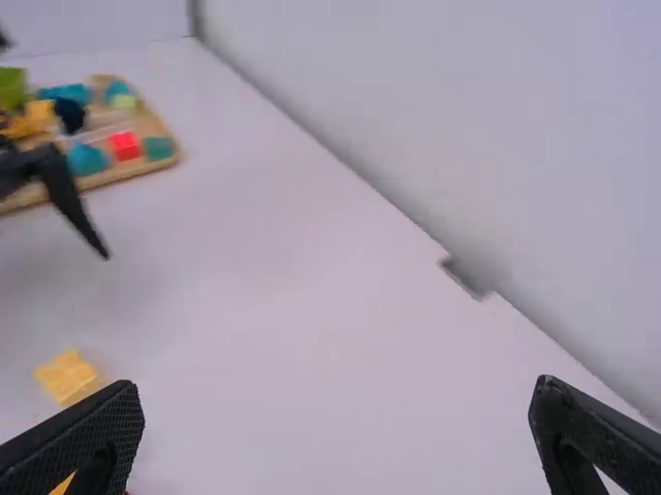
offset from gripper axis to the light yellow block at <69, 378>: left by 21.0 centimeters / down by 15.7 centimeters
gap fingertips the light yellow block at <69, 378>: 31.3 centimeters
